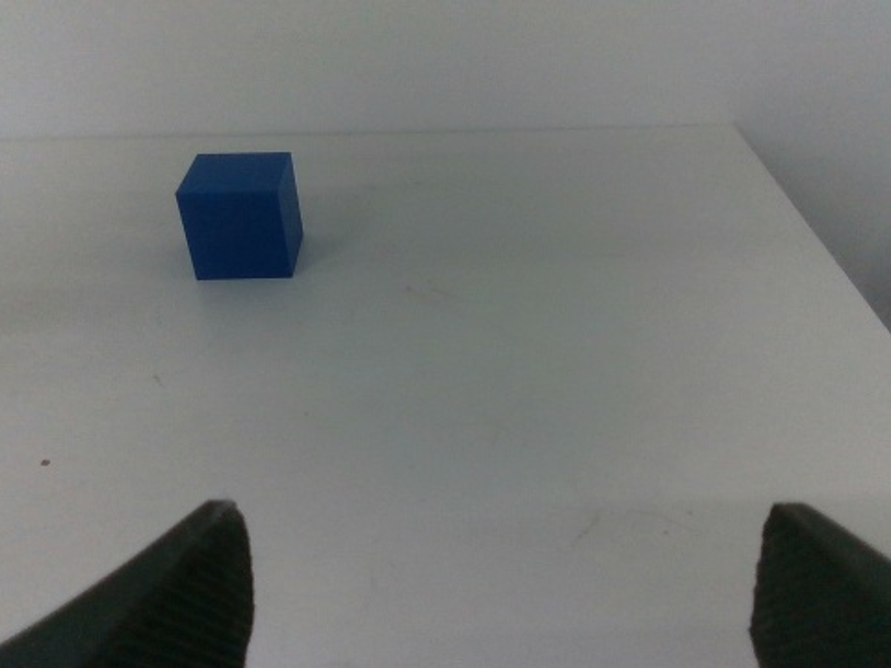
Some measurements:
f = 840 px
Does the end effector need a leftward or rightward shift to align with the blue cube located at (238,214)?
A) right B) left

B)

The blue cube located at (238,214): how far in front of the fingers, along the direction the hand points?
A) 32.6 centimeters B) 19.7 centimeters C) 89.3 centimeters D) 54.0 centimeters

A)

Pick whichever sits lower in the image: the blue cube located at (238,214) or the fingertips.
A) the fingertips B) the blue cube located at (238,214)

A)

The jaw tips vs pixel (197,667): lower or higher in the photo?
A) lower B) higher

B)

